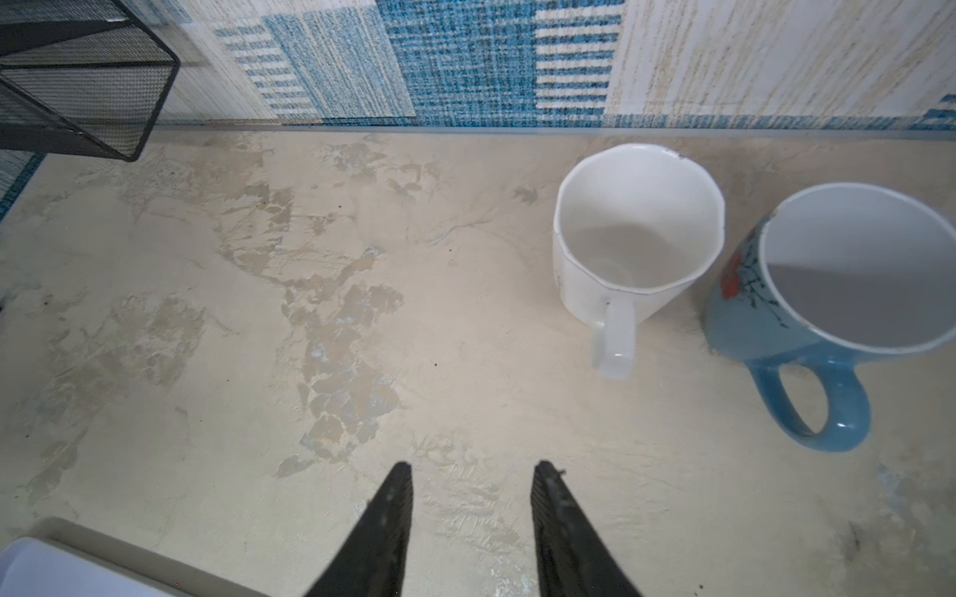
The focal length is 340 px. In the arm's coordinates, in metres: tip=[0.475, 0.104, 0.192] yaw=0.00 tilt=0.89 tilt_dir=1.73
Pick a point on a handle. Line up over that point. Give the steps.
Handle: pixel (612, 334)
Going straight down, the gripper lands at: (514, 464)
Gap right in the image ≈ 0.060 m
Gap up in the image ≈ 0.058 m
Image right, in the arm's axes = (cos(yaw), sin(yaw)) = (cos(0.00), sin(0.00)) = (1.000, 0.000)
Image up, in the arm's axes = (-sin(yaw), cos(yaw)) = (0.000, 1.000)
Move = gap right · image right + gap up · image up = 0.060 · (1.000, 0.000) + 0.058 · (0.000, 1.000) = (0.060, 0.058) m
New position = tip + move = (0.475, 0.104) + (0.060, 0.058) = (0.535, 0.162) m
Length of the move = √(0.060² + 0.058²) = 0.083 m
Lined up before moving (within 0.02 m)? 0.083 ≥ 0.02, so no
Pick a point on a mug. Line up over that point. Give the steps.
Mug: pixel (781, 301)
Going straight down, the gripper lands at: (514, 464)
Gap right in the image ≈ 0.137 m
Gap up in the image ≈ 0.068 m
Image right, in the arm's axes = (cos(yaw), sin(yaw)) = (cos(0.00), sin(0.00)) = (1.000, 0.000)
Image up, in the arm's axes = (-sin(yaw), cos(yaw)) = (0.000, 1.000)
Move = gap right · image right + gap up · image up = 0.137 · (1.000, 0.000) + 0.068 · (0.000, 1.000) = (0.137, 0.068) m
New position = tip + move = (0.475, 0.104) + (0.137, 0.068) = (0.612, 0.172) m
Length of the move = √(0.137² + 0.068²) = 0.153 m
Lined up before moving (within 0.02 m)? 0.153 ≥ 0.02, so no
